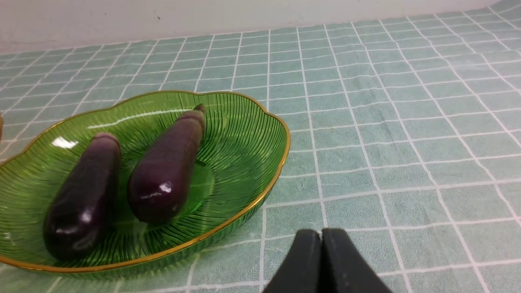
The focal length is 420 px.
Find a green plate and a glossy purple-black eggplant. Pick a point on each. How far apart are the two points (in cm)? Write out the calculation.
Green plate: pixel (245, 145), depth ~ 42.2 cm
Glossy purple-black eggplant: pixel (77, 216), depth ~ 30.8 cm
Difference in the image plane ~ 11.7 cm
Depth difference = 42.2 - 30.8 = 11.4 cm
Total distance = sqrt(difference in the image plane**2 + depth difference**2) = sqrt(11.7**2 + 11.4**2) = 16.3 cm
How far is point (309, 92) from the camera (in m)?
0.53
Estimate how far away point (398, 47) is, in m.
0.63
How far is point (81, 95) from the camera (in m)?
0.57
